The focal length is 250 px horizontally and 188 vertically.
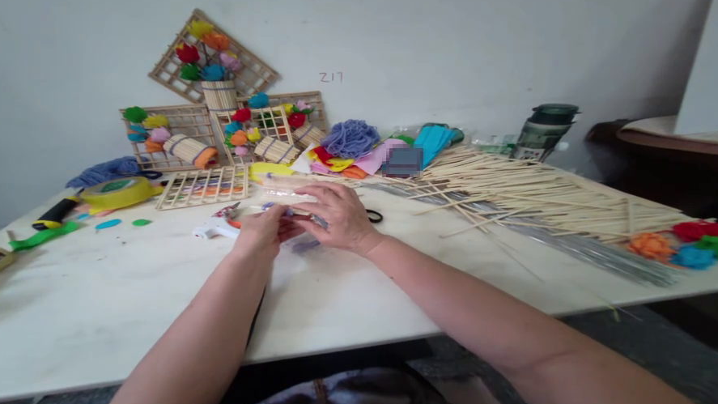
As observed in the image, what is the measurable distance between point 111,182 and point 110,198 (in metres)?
0.087

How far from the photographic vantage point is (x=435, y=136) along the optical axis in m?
0.732

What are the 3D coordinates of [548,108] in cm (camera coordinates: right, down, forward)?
(39.2, -26.2, 60.7)

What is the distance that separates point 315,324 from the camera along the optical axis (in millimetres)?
280

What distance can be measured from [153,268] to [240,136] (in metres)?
0.412

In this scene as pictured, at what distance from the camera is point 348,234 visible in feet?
1.025

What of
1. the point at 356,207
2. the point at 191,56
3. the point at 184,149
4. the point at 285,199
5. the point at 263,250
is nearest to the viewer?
the point at 263,250

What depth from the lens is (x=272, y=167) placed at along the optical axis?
0.631 metres

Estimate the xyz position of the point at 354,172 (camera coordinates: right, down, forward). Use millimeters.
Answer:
(-14, -93, 606)

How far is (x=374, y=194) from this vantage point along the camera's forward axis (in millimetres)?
543

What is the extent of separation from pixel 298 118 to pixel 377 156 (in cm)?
25.1

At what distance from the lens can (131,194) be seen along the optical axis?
0.477 meters

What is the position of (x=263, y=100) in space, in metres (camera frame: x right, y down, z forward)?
(-0.242, -0.342, 0.606)

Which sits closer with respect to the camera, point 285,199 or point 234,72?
point 285,199

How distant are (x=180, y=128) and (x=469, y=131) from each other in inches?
32.40

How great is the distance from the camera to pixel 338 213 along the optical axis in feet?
1.008

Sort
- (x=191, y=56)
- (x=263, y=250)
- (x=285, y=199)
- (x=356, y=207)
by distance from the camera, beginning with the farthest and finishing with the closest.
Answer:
(x=191, y=56) → (x=285, y=199) → (x=356, y=207) → (x=263, y=250)

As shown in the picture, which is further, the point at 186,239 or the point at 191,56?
the point at 191,56

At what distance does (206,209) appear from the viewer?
46.6cm

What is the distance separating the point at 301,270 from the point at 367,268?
9.1cm

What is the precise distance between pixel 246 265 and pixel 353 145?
44.9cm

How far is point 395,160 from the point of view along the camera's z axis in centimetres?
65.7
